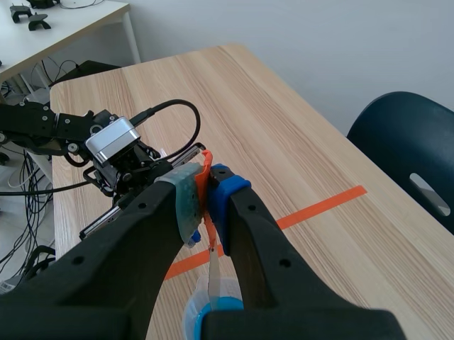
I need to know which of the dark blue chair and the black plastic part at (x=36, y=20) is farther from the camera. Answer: the black plastic part
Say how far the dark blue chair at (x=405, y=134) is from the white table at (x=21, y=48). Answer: roughly 119.4 centimeters
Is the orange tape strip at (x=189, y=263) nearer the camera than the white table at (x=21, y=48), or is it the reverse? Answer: the orange tape strip
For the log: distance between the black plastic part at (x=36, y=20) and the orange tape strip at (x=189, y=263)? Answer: roughly 113.3 centimeters
